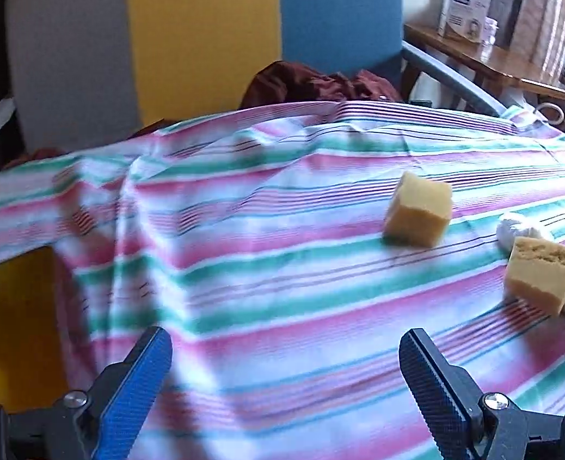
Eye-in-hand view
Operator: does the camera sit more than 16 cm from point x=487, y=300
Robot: Yes.
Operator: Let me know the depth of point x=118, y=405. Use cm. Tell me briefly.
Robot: In camera coordinates, point x=118, y=405 has a depth of 7.1 cm.
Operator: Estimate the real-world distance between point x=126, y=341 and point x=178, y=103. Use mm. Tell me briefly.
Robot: Going straight from point x=126, y=341 to point x=178, y=103 covers 725 mm.
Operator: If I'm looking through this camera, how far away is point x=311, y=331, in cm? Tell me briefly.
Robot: Point x=311, y=331 appears at a camera distance of 22.4 cm.
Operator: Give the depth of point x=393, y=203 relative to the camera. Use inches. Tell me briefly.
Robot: From the viewpoint of this photo, point x=393, y=203 is 11.4 in away.
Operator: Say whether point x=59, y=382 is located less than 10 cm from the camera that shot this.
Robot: No.
